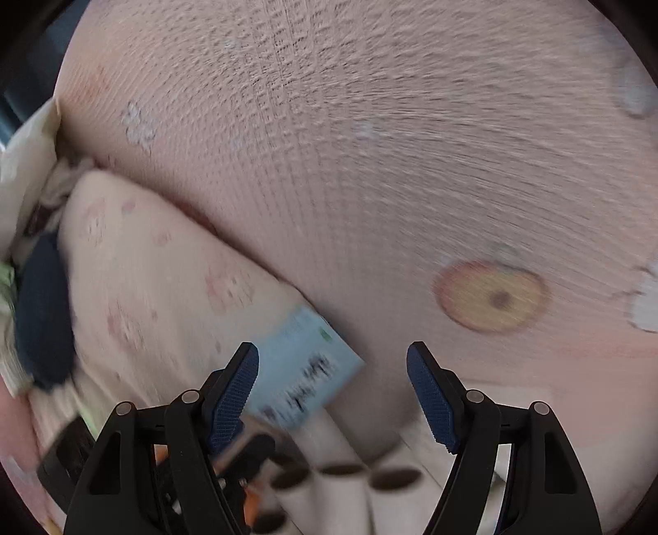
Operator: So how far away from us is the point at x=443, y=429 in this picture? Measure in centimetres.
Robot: Around 6.9cm.
